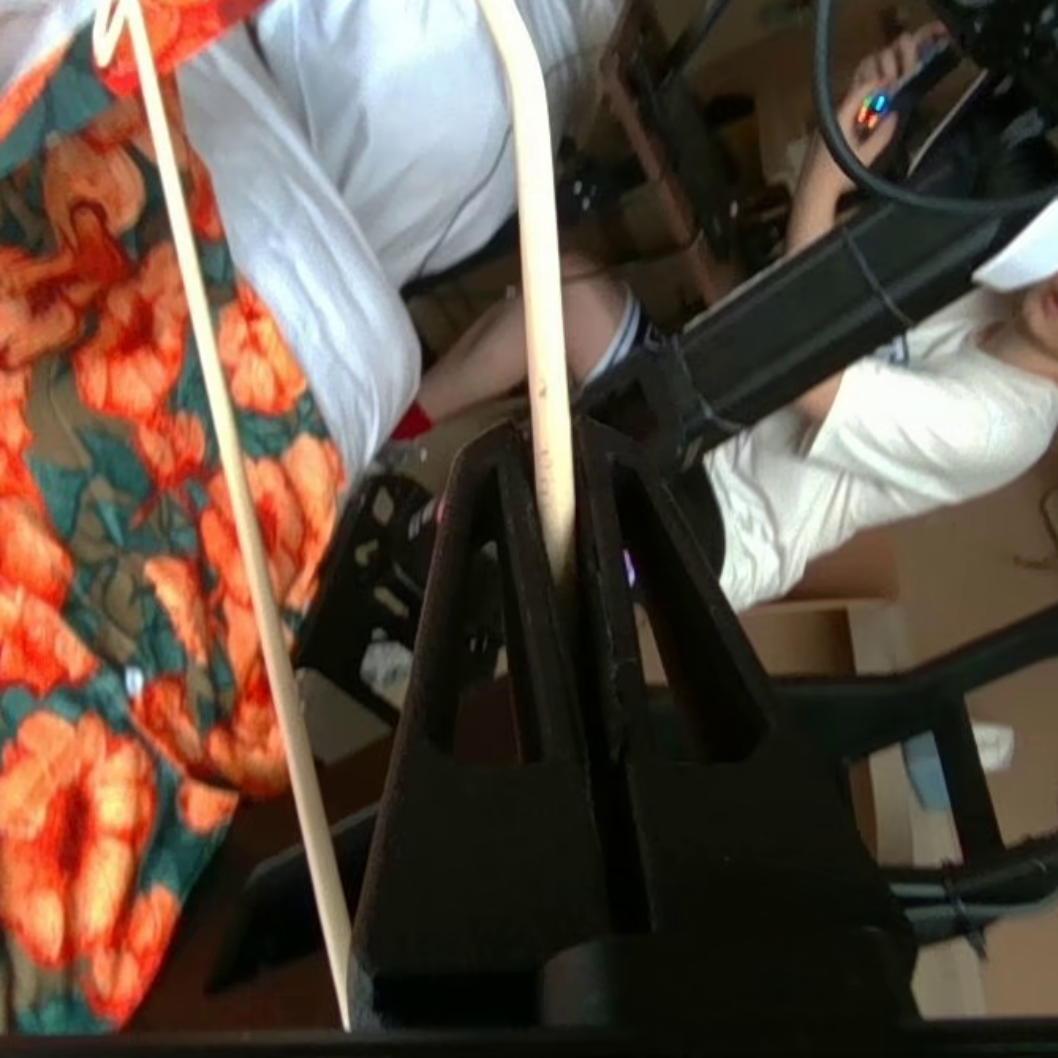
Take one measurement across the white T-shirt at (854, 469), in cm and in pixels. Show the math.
Physical size ≈ 44.2 cm
Edges: (724, 549), (1018, 369)
Size in pixels = √((1018 − 724)² + (549 − 369)²) = 345 px
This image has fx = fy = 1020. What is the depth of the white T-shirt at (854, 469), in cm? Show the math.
Depth = focal length × physical size ÷ size in pixels = 1020 × 44.2 ÷ 345 = 130.7 cm
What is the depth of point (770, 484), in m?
1.465
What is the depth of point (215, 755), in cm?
53.9
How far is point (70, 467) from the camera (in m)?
0.517
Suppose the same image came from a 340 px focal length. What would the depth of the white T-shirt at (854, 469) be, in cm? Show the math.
Depth = focal length × physical size ÷ size in pixels = 340 × 44.2 ÷ 345 = 43.6 cm
